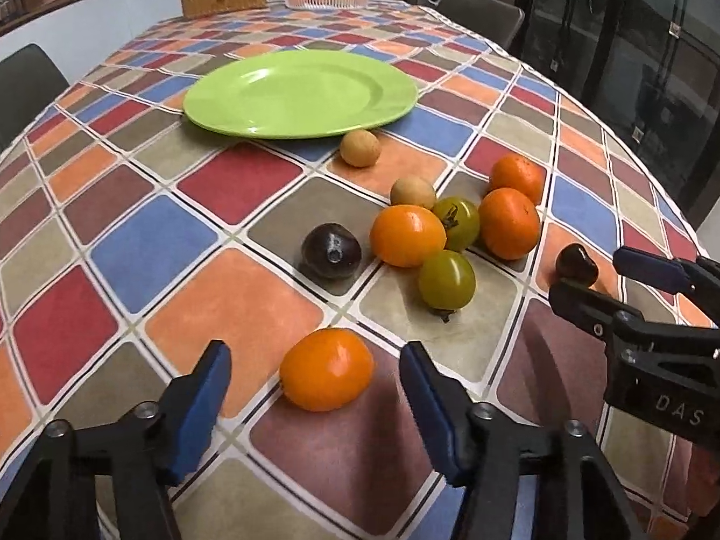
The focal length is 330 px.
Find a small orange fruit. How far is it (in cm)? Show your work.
Position in the image: (329, 366)
Endpoints: (287, 397), (364, 343)
Apparent size = √((364 − 287)² + (397 − 343)²) = 94 px
Physical size ≈ 3.5 cm
Distance = focal length × physical size / apparent size = 330 × 3.5 / 94 = 12.3 cm
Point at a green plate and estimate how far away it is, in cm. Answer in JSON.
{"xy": [298, 93], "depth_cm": 29.5}
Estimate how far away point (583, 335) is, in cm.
13.7
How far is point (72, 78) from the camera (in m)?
0.95
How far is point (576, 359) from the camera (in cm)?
12.9
